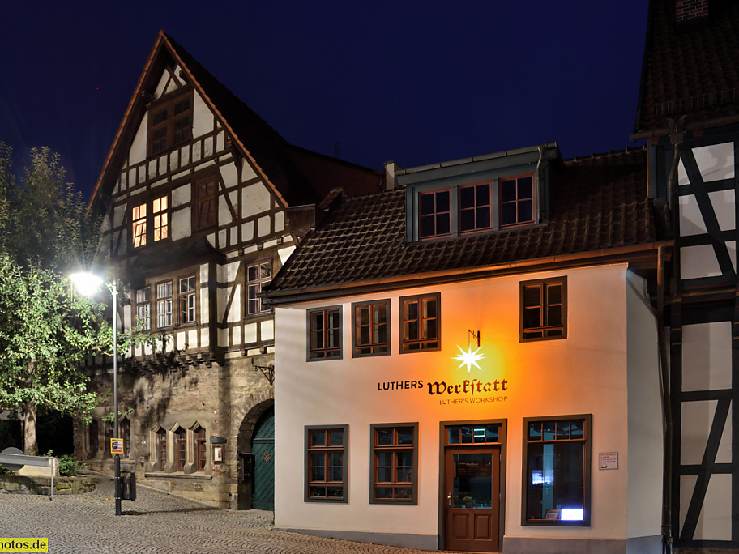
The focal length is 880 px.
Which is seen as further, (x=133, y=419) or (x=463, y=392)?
(x=133, y=419)

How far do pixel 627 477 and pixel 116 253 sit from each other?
62.3 feet

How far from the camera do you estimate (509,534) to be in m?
16.1

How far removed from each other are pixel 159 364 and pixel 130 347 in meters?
1.42

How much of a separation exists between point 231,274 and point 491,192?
9546 millimetres

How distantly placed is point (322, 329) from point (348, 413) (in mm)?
1995

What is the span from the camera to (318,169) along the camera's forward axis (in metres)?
28.1

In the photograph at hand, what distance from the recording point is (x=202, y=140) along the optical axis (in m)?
26.1

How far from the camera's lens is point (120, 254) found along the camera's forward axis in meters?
28.5

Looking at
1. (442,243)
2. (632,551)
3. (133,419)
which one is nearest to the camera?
(632,551)

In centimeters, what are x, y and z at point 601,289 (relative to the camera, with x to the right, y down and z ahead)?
(424, 23, 1598)

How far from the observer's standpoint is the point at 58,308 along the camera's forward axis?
84.4 feet

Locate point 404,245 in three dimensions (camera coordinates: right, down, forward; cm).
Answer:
(77, -70, 1911)

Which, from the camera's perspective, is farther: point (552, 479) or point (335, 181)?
point (335, 181)

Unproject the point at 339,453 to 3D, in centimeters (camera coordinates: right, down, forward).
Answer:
(-65, 374, 1860)

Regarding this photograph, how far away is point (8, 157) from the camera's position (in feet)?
90.3

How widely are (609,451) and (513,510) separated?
7.02 ft

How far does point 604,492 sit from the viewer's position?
1530 centimetres

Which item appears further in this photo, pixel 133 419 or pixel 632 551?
pixel 133 419

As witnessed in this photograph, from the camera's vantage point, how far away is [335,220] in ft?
70.5

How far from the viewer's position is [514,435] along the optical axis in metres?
16.4

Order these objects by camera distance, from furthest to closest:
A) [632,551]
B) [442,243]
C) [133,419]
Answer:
[133,419]
[442,243]
[632,551]

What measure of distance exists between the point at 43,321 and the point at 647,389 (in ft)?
55.6
